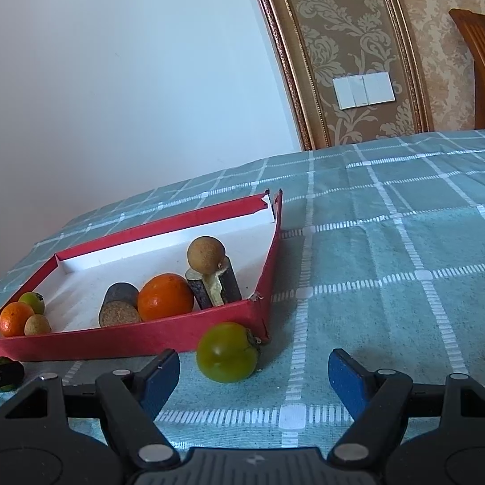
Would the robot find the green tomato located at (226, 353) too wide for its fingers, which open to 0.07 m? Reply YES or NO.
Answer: NO
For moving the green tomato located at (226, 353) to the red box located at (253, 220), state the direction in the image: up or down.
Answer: up
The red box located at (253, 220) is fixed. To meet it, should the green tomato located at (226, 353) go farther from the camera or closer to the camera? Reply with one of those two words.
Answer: farther
